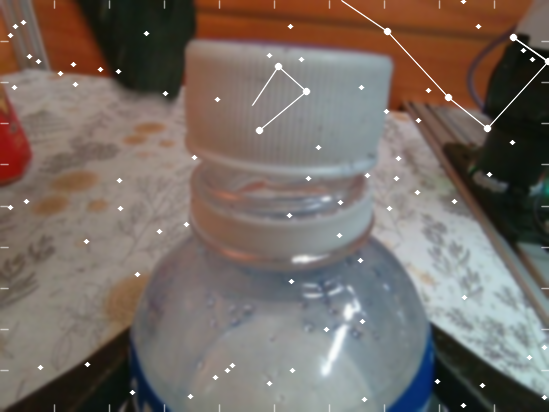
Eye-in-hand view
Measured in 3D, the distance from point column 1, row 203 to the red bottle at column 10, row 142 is 5.7 cm.
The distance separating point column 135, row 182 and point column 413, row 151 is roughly 34.5 cm.
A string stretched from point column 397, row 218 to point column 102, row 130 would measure 36.4 cm.
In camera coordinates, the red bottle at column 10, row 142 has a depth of 29.5 cm.
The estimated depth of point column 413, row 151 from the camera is 44.4 cm.
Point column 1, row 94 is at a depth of 28.8 cm.
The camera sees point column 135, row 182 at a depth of 32.5 cm.
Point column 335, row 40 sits 58.5 cm from the camera.
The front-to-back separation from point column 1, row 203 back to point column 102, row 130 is 13.9 cm.
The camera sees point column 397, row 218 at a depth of 30.9 cm.
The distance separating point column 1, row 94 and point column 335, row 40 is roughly 49.5 cm.
